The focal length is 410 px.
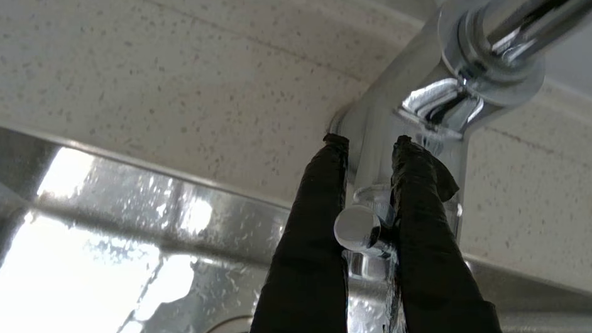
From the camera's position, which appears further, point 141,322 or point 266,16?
point 141,322

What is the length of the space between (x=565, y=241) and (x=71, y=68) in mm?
269

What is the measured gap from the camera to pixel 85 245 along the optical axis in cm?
36.2

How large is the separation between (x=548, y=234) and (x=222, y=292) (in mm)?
268

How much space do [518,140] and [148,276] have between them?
309mm

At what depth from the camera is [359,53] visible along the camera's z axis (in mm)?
224

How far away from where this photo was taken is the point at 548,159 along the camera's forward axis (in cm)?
22.7

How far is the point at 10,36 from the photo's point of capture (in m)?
0.197

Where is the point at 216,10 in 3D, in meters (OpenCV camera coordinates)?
(-0.040, -0.079, 0.217)

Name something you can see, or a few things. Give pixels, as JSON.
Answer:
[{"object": "chrome faucet lever", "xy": [359, 230]}]

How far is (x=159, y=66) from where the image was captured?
20.6cm

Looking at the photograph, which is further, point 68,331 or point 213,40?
point 68,331

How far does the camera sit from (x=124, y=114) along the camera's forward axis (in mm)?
198

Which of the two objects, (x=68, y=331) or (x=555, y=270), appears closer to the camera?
(x=555, y=270)

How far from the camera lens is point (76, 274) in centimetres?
35.6

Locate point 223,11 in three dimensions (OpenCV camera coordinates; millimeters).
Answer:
(-37, -79, 218)

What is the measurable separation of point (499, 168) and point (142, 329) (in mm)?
308

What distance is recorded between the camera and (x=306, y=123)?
0.210 m
